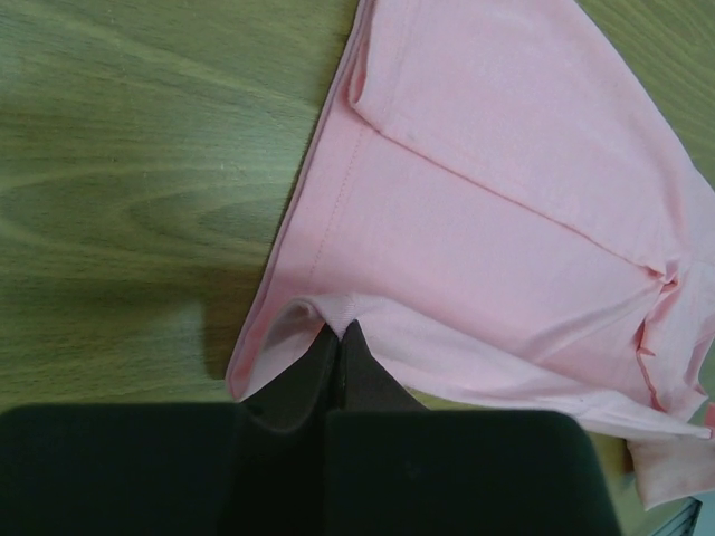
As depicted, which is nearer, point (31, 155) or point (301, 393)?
point (301, 393)

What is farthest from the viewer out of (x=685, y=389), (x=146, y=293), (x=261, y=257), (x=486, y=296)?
(x=685, y=389)

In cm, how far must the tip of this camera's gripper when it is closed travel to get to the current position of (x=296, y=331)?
3.8

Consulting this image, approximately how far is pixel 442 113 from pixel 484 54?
0.038 metres

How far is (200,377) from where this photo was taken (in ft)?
0.563

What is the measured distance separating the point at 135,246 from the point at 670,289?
45.1cm

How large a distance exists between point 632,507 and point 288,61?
25.80 inches

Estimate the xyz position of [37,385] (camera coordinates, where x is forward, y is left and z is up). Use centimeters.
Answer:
(14.0, 10.5, -3.6)

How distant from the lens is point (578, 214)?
0.965ft

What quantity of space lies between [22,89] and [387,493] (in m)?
0.147

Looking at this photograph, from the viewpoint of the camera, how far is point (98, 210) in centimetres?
13.7

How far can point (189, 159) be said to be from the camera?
0.489ft

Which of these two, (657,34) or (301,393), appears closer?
(301,393)

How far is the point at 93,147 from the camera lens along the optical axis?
0.435 feet

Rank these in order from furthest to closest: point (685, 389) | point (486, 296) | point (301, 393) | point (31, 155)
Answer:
1. point (685, 389)
2. point (486, 296)
3. point (31, 155)
4. point (301, 393)

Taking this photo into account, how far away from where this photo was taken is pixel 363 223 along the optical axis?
0.196m

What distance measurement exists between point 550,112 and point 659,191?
17.2cm

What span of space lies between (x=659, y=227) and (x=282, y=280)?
349 millimetres

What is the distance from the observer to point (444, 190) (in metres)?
0.218

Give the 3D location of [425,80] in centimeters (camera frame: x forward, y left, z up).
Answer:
(19.4, -2.9, 8.6)

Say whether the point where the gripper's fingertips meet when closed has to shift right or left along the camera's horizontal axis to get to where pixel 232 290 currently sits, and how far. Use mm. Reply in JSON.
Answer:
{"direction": "left", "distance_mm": 44}

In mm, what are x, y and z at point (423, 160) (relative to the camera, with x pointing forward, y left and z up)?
(206, -30, 54)

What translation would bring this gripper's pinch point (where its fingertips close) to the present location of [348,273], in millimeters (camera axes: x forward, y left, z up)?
(48, 0, 17)

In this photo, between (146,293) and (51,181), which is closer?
(51,181)

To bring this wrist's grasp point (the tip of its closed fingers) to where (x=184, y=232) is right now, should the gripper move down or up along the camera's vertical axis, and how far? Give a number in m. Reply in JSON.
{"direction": "up", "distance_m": 0.031}

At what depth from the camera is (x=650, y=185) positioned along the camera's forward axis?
0.344m

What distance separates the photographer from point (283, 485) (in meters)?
0.053
